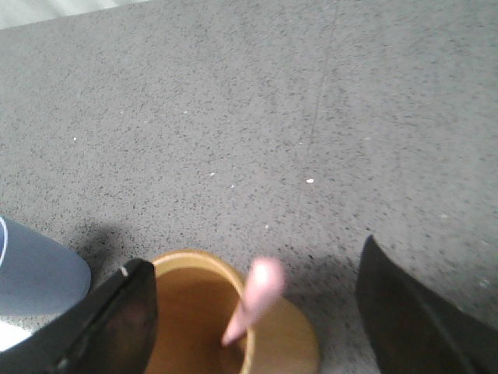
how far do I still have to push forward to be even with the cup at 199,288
0.096 m
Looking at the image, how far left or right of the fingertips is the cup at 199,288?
left 0.032 m
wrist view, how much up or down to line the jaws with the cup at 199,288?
down 0.073 m
